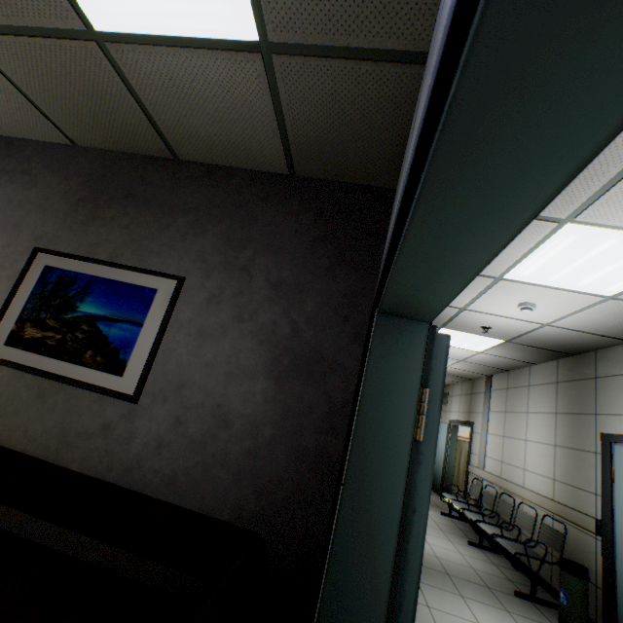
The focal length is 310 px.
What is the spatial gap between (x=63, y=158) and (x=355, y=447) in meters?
3.37

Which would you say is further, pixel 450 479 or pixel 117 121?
pixel 450 479

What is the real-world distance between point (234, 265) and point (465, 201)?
1898 millimetres

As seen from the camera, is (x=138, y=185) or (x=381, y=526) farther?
(x=138, y=185)

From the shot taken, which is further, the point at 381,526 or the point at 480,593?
the point at 480,593

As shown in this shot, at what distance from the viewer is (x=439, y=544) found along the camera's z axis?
5086 millimetres

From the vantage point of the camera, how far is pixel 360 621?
3.09 ft

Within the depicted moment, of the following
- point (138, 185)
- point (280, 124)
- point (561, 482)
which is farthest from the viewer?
point (561, 482)

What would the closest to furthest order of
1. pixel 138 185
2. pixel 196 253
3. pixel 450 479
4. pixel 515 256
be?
pixel 196 253 < pixel 138 185 < pixel 515 256 < pixel 450 479

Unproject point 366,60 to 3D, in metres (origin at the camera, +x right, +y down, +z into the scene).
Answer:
(0.27, -1.22, 1.52)

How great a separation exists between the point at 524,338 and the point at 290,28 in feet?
15.7

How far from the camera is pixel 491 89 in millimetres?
359

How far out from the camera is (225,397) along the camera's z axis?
197 cm

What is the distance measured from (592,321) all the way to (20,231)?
570 cm

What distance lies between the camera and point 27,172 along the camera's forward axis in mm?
2717

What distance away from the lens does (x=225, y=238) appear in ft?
7.61

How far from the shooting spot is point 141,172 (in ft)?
8.49

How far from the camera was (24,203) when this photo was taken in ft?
8.57

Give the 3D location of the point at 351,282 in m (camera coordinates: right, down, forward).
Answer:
(0.27, -0.19, 2.11)

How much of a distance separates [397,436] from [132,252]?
227cm

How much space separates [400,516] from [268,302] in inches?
57.4

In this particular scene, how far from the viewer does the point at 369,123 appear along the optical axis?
6.03ft

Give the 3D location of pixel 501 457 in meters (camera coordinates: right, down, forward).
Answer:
(3.81, 2.92, 6.24)
